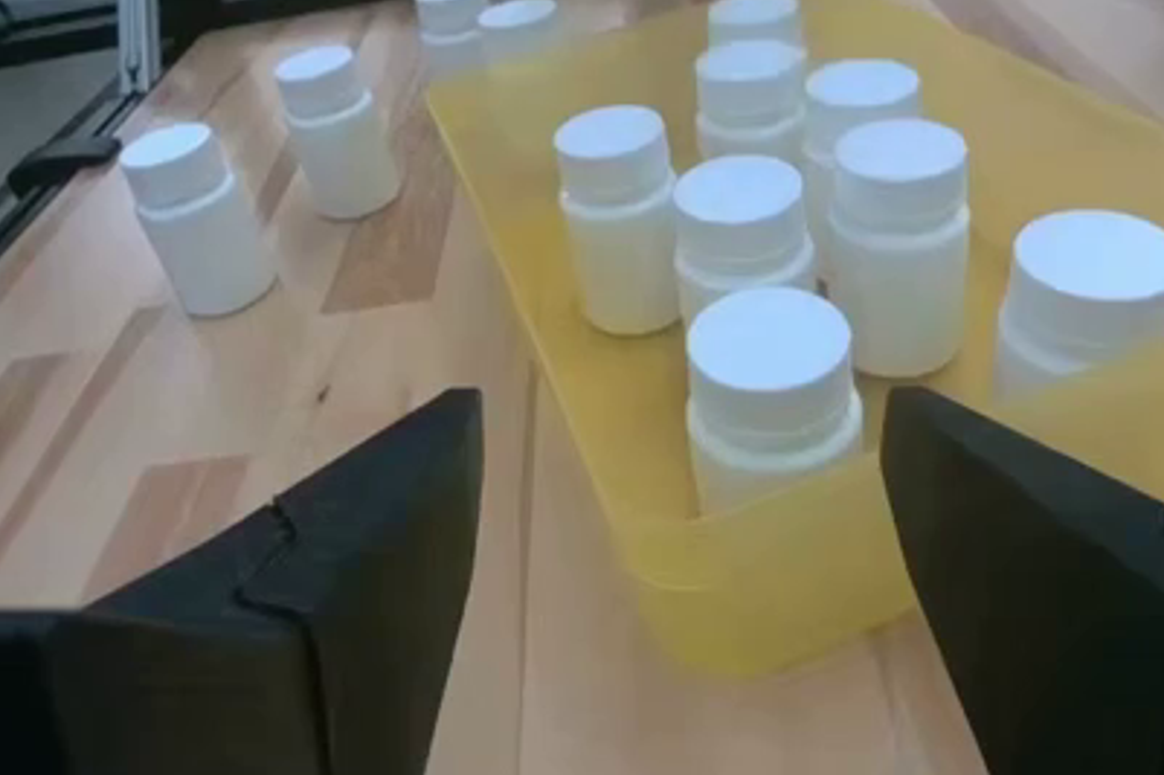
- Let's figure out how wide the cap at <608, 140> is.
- 3.5 cm
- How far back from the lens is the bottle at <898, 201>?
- 25.5 cm
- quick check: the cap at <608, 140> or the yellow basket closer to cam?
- the yellow basket
